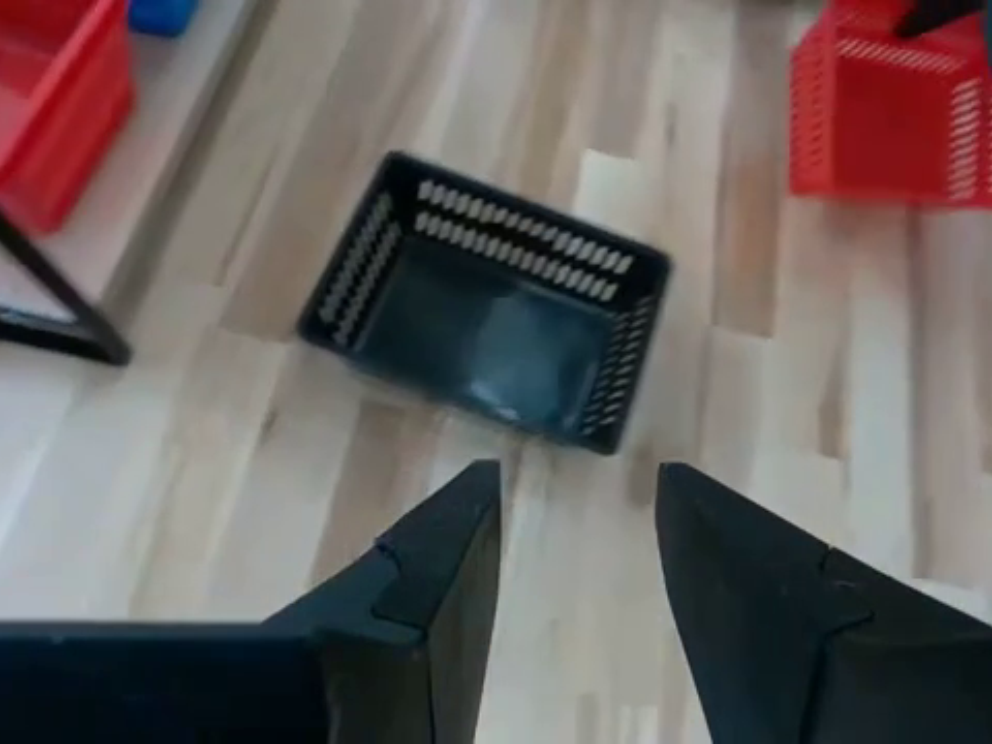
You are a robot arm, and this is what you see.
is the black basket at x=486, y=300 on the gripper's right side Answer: no
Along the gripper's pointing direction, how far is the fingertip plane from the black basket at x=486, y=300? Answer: 0.279 m
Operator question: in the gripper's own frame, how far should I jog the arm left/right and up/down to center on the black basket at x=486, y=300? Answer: 0.036 m to the left, 0.034 m down
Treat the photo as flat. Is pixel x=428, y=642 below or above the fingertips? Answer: below
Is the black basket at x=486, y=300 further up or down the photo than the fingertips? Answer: up
